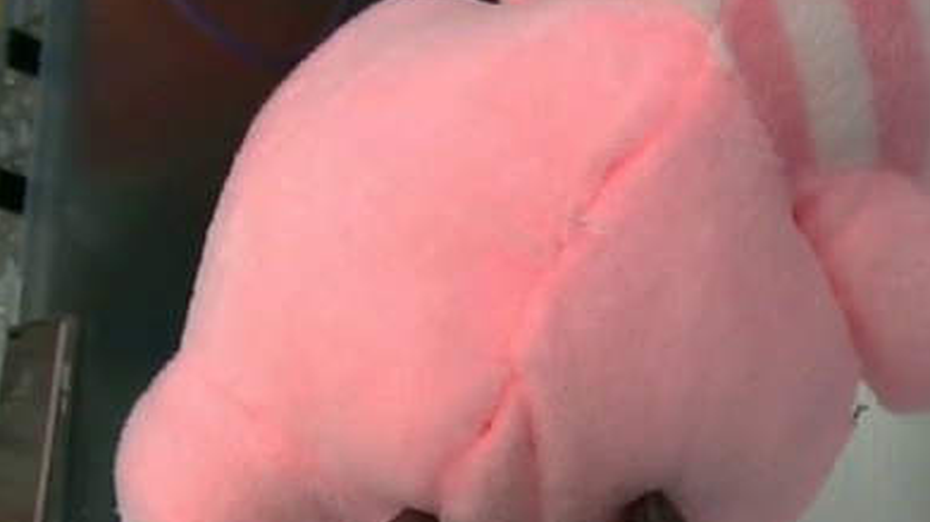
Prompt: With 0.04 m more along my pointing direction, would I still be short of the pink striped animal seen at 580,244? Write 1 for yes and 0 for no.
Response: 0

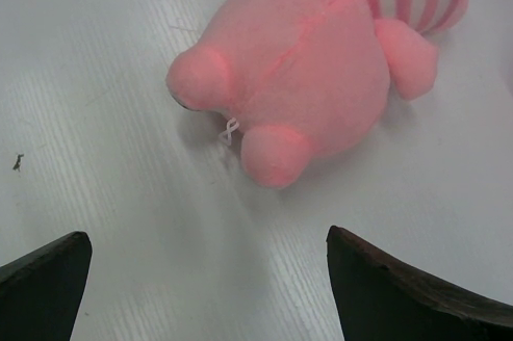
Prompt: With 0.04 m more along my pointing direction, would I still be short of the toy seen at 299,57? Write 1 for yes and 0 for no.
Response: 1

